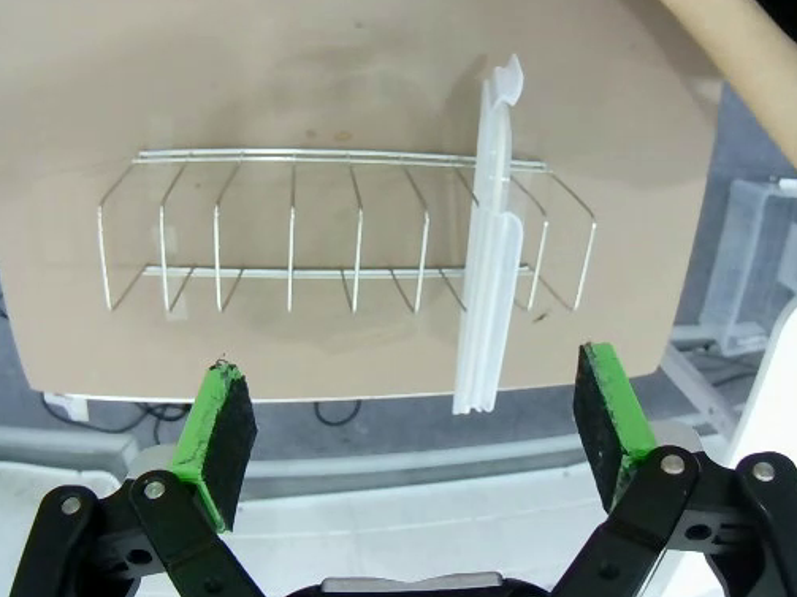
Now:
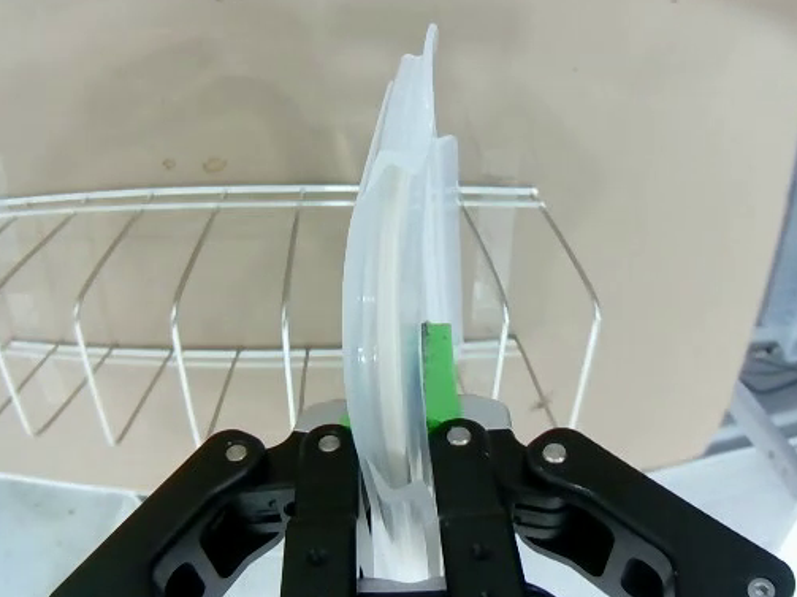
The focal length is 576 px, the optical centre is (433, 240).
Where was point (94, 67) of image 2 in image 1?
[260, 62]
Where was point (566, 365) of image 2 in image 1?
[560, 282]
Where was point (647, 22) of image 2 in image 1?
[617, 61]
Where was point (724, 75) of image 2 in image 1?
[664, 95]
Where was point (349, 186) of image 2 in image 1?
[432, 154]
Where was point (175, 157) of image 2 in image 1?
[316, 129]
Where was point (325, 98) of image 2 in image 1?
[422, 98]
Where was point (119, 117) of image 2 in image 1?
[277, 99]
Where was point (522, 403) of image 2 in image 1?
[531, 310]
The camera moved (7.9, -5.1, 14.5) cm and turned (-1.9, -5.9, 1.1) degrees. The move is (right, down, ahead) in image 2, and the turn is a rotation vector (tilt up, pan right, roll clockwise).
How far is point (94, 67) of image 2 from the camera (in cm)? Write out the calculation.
In image 1: (260, 62)
Lens distortion: too large to triangulate
Estimated depth ≈ 23.2 cm
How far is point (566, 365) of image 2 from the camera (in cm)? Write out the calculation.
In image 1: (560, 282)
Lens distortion: small
With the camera's turn undone = (560, 282) rotated by (1.9, 5.9, -1.1) degrees = (624, 261)
Parallax in y = 261 − 365 = -104 px
Pixels from centre = 261 − 240 = 21 px
Depth = (focal length × move down − pixels from centre × move ahead) ÷ parallax = (576 × (-5.1) − 21 × 14.5) ÷ (-104) = (-2937.6 − 304.5) ÷ (-104) = -3242.1 ÷ (-104) = 31.2 cm
